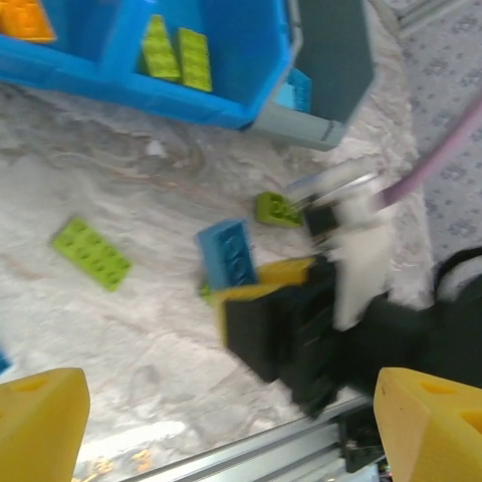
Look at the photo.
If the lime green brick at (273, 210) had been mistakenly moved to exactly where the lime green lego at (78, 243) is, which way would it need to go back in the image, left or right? right
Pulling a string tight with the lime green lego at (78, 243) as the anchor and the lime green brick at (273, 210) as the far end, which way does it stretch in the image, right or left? right
